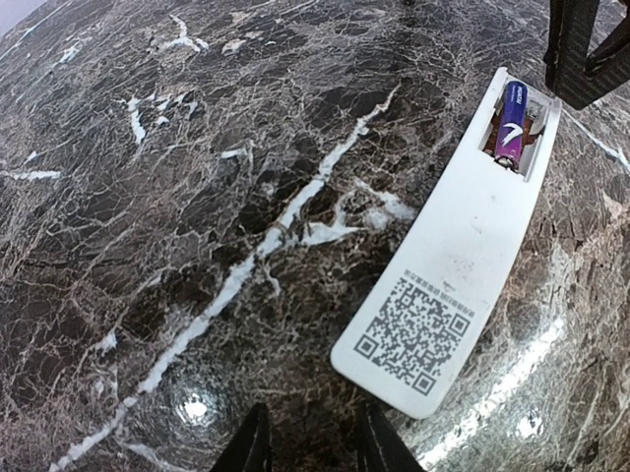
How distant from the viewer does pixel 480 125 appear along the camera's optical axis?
0.374 ft

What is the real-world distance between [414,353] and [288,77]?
0.14 meters

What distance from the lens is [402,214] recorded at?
12.5cm

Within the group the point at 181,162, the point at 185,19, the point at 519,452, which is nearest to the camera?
the point at 519,452

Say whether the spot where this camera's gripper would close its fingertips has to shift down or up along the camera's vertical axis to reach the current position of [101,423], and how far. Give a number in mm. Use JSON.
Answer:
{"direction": "down", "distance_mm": 19}

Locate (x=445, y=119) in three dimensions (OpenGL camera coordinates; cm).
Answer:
(6.4, 5.5, -14.1)

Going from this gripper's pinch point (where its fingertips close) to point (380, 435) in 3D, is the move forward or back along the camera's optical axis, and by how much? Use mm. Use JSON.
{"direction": "back", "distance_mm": 22}

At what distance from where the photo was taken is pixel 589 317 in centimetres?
10.2

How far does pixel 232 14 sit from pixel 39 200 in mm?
167

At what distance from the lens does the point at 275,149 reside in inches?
5.54

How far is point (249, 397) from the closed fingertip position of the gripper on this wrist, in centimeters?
2.5

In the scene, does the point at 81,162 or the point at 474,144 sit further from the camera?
the point at 81,162

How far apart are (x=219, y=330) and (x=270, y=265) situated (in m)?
0.03

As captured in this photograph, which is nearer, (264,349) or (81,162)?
(264,349)

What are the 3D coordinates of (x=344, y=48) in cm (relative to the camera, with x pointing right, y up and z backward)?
(2.0, 10.3, -16.5)

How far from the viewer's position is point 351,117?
0.14 meters

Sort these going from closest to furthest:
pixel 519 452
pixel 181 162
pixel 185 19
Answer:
pixel 519 452
pixel 181 162
pixel 185 19

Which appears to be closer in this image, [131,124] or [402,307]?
[402,307]

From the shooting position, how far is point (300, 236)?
12.5 centimetres

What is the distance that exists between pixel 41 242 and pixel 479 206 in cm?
19.5

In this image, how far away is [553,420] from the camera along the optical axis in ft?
0.29

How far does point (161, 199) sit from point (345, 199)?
7.8 cm

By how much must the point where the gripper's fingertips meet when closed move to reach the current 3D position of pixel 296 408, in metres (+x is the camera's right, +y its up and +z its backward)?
(-0.006, -0.003, -0.010)

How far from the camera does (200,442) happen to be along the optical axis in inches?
3.89

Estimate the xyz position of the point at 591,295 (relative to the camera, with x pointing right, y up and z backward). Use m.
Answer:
(0.119, -0.024, -0.105)

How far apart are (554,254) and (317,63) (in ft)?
0.48

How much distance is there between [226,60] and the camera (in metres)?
0.17
